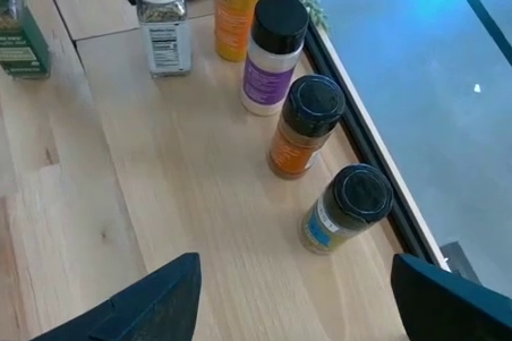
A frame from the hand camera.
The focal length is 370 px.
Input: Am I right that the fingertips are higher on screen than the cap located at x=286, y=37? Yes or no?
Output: No
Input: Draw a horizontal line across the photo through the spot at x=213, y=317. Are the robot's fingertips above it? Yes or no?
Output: Yes
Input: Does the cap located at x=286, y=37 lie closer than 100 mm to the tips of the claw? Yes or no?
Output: No
